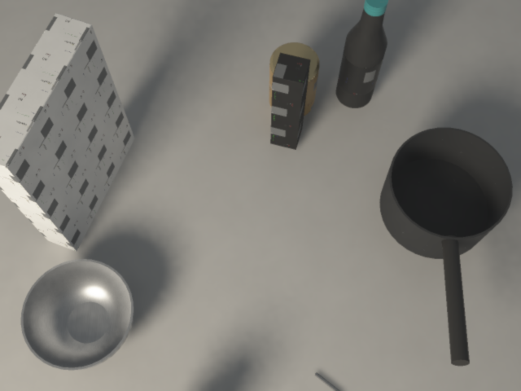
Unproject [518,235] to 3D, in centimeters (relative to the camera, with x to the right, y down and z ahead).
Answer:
(38.5, 5.9, 98.0)

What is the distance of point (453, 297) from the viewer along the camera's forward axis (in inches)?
32.75

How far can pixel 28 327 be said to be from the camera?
0.88m

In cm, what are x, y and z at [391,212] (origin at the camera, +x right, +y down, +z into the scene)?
(18.6, 2.4, 93.0)

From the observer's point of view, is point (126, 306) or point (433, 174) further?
point (433, 174)

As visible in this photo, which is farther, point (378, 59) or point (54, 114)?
point (378, 59)

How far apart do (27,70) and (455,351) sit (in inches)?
23.74

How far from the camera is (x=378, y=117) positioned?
105.8 cm

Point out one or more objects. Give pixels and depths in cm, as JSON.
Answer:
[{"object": "box", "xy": [288, 99], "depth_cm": 90.4}]

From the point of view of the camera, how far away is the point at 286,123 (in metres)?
0.96

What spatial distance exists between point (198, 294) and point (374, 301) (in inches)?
9.93

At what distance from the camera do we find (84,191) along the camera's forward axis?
0.92m

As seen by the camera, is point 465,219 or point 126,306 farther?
point 465,219

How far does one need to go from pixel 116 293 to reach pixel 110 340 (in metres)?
0.07

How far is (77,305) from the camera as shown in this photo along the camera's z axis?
93.5cm

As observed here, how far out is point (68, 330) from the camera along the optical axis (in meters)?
0.92

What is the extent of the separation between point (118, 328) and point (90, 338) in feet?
0.14

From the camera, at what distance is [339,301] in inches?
37.06
